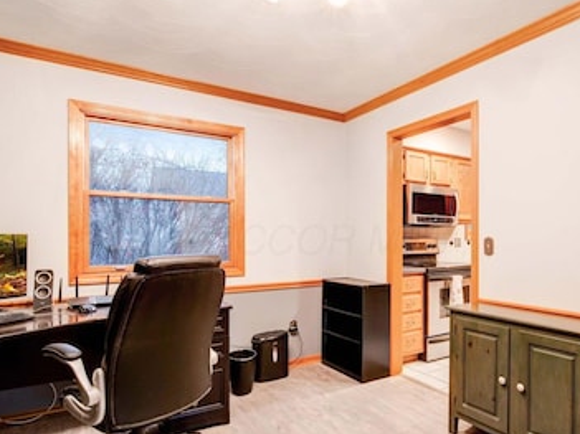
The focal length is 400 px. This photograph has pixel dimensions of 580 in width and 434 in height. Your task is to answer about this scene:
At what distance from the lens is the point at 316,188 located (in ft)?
13.8

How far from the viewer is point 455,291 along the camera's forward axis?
4.00m

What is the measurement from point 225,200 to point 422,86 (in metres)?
2.00

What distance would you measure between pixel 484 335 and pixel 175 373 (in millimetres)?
1707

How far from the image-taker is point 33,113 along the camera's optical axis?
3162mm

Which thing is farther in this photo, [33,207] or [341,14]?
[33,207]

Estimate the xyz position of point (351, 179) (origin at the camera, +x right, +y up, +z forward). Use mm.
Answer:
(692, 393, 4299)

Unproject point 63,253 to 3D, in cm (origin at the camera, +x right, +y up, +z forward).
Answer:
(-160, -28, 318)

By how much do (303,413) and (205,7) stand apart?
8.87ft

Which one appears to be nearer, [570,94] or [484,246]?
[570,94]

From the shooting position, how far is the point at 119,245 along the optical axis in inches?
137

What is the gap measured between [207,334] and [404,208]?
262 cm

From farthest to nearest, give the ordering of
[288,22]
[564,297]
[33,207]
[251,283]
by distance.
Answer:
[251,283], [33,207], [288,22], [564,297]

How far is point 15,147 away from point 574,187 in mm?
3643

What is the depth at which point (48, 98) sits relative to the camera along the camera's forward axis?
3.21 m

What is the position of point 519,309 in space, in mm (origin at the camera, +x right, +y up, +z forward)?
(1506, -606, 2416)

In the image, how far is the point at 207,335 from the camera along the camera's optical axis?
2091 millimetres

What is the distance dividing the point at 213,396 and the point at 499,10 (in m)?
3.00

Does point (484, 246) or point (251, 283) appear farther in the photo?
point (251, 283)

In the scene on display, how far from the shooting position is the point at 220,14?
258cm

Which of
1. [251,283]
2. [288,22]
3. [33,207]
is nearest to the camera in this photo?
[288,22]

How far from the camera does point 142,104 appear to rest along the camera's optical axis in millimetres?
3522

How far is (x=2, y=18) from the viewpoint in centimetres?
280
